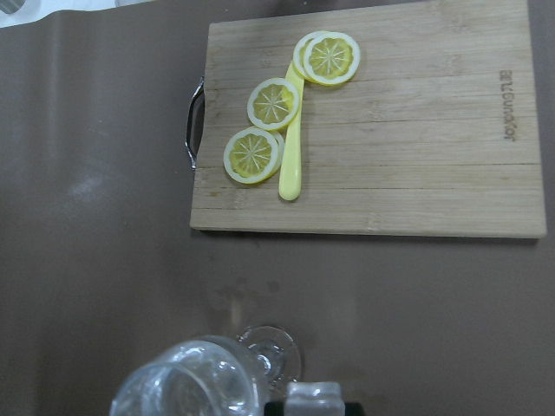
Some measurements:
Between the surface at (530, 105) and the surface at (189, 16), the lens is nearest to the surface at (530, 105).
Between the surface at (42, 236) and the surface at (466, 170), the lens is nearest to the surface at (466, 170).
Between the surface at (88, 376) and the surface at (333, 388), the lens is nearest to the surface at (333, 388).
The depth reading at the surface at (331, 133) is 40.7cm.
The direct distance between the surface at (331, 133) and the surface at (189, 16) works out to 24.4cm.
